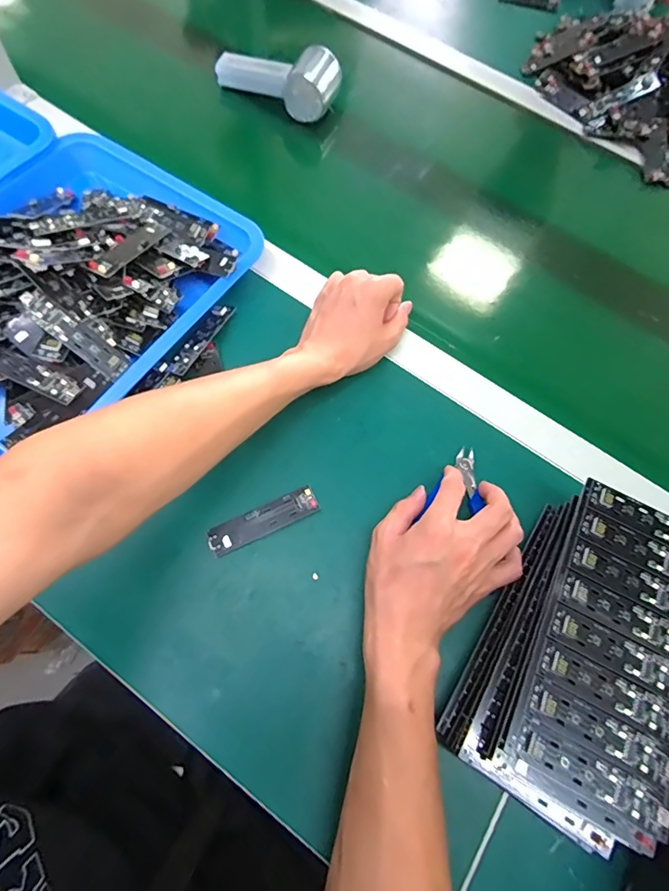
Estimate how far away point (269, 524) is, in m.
0.372
